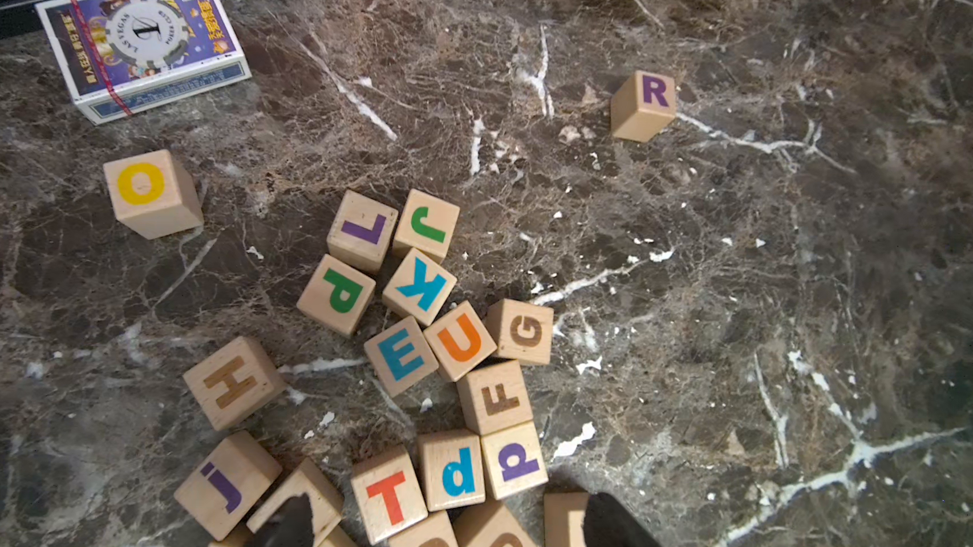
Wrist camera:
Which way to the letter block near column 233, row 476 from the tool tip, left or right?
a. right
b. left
b.
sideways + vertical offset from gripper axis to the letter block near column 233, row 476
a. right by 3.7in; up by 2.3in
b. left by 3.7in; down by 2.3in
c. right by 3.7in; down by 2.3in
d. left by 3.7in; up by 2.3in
b.
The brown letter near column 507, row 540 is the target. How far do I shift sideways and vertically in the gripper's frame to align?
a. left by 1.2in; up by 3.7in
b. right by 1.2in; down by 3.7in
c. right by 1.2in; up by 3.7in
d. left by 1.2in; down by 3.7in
b.
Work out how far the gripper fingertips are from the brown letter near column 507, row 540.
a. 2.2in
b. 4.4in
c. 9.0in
b.
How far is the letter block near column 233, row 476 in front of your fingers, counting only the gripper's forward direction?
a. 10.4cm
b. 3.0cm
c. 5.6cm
c.
